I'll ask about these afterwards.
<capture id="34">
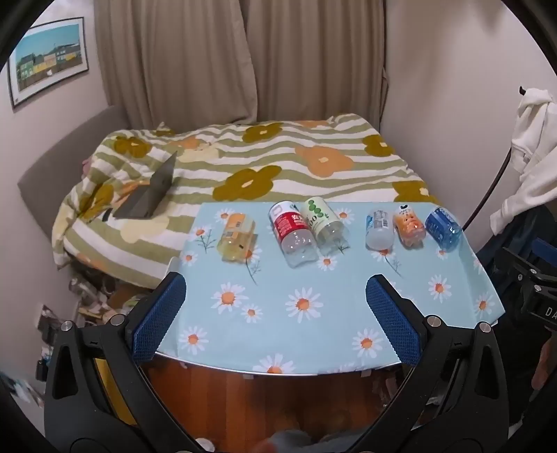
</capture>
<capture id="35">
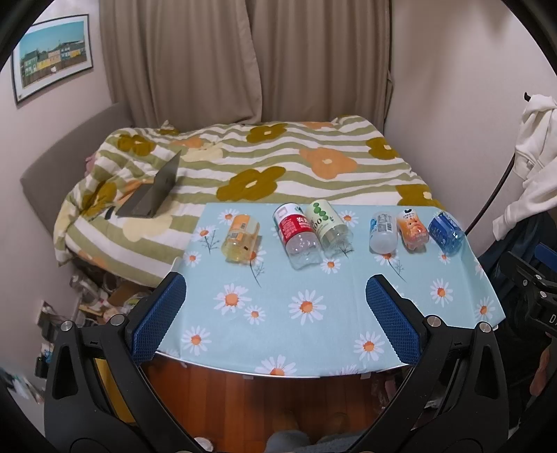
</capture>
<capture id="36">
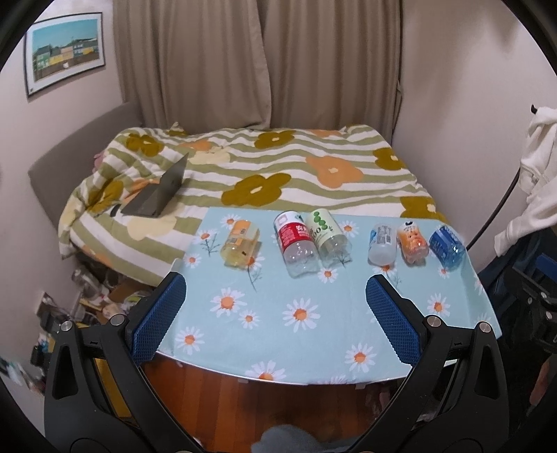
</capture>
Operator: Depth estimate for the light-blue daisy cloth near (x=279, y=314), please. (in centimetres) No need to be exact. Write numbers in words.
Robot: thirty-five centimetres
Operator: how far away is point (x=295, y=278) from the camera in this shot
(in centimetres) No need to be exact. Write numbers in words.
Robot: forty-one centimetres
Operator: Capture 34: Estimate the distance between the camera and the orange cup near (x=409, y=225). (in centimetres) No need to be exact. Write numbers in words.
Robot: forty centimetres
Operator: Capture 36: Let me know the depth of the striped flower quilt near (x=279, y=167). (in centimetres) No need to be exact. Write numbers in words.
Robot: one hundred three centimetres
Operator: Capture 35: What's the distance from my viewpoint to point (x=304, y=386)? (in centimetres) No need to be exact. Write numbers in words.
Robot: seventy-six centimetres
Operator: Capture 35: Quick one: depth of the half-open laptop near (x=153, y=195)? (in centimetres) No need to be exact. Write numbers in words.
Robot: seventy-six centimetres
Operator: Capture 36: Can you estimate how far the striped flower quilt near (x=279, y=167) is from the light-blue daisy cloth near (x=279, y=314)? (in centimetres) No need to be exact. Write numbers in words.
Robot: seventy-nine centimetres
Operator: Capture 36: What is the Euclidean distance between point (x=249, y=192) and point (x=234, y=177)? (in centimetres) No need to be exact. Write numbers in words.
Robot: seventeen centimetres
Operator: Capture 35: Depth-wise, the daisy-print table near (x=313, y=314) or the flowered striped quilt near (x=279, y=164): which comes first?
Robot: the daisy-print table
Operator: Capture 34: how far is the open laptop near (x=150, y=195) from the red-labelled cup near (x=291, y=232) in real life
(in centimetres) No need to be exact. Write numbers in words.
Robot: sixty-four centimetres
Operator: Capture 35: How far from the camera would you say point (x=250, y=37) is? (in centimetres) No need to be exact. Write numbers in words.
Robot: one hundred three centimetres
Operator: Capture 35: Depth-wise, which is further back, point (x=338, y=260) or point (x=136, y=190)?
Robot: point (x=136, y=190)
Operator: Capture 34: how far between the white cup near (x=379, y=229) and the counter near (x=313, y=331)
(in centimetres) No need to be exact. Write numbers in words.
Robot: twenty-three centimetres
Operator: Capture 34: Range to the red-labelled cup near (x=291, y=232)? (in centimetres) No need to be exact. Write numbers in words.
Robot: forty centimetres
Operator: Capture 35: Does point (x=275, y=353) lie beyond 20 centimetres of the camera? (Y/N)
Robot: Y
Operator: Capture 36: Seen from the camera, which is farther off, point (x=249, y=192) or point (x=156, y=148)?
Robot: point (x=156, y=148)
